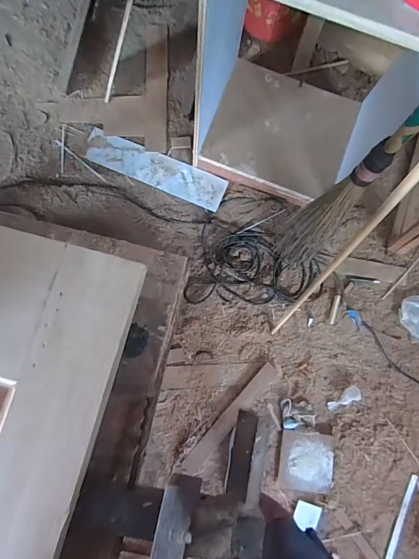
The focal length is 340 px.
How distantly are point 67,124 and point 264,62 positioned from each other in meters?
0.959

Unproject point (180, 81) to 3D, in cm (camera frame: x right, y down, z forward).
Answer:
(-13.0, -87.9, 151.6)

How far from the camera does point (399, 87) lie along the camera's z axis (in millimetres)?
1026

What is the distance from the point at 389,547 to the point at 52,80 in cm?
234.2

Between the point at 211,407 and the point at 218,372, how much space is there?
0.134m

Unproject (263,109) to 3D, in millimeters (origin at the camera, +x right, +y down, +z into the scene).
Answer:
(221, -690, 1392)

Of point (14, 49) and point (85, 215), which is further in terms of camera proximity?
point (14, 49)

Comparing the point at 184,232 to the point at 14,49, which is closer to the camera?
the point at 184,232

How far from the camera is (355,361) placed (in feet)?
4.415

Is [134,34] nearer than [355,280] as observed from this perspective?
No

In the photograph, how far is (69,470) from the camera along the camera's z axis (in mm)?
407

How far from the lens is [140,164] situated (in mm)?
1468

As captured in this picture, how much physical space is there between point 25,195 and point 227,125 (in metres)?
0.896

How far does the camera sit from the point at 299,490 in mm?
1241

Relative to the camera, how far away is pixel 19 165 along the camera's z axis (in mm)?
1461

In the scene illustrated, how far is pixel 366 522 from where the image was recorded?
1.255 metres

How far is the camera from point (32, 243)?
1.494ft

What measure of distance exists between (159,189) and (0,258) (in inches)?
41.30

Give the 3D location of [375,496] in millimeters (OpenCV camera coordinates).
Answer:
(613, 803, 1254)

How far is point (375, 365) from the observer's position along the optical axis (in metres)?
1.350

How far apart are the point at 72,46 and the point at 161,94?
475 mm
